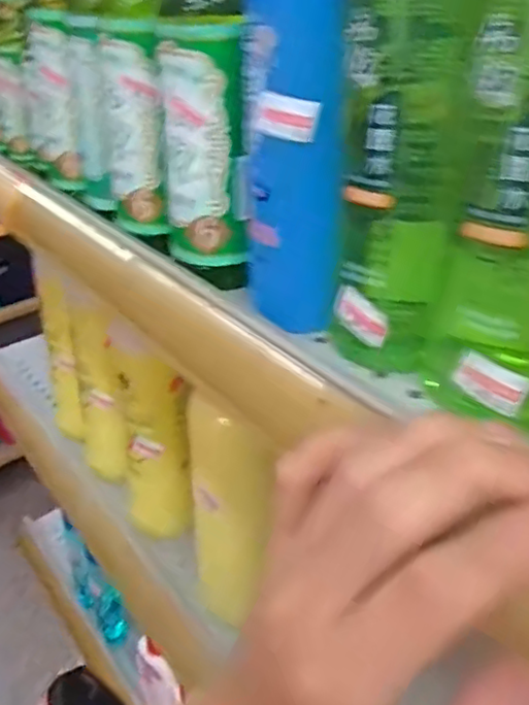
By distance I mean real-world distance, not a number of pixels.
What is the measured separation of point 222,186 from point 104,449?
1.167 feet

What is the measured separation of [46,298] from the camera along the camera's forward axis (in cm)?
59.5

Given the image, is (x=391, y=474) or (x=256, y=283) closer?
(x=391, y=474)

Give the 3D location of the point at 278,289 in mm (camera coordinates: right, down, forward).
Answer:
(6, -29, 296)

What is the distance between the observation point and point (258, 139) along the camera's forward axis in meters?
0.263

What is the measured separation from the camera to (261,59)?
0.245 meters

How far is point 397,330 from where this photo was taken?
0.858 ft

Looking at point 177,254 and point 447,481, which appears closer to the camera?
point 447,481

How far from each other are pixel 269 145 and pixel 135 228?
0.414 ft

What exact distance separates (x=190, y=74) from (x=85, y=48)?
0.347ft

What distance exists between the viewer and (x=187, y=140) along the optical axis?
0.958ft

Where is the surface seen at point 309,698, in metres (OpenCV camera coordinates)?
(0.012, 0.092, 0.202)

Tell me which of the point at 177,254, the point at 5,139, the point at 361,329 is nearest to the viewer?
the point at 361,329

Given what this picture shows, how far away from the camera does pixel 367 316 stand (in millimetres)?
267

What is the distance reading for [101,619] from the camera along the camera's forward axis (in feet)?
2.642

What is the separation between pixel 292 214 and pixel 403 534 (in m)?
0.134

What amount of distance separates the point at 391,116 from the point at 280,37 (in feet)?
0.182

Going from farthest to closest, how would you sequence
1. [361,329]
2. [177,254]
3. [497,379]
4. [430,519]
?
[177,254] > [361,329] > [497,379] > [430,519]

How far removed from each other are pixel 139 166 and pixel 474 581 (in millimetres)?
254

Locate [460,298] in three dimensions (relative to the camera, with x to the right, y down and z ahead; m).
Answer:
(0.068, -0.020, 0.234)

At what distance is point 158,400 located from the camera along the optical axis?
1.620 feet

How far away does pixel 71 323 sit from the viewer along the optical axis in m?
0.569

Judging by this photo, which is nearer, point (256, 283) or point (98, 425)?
point (256, 283)
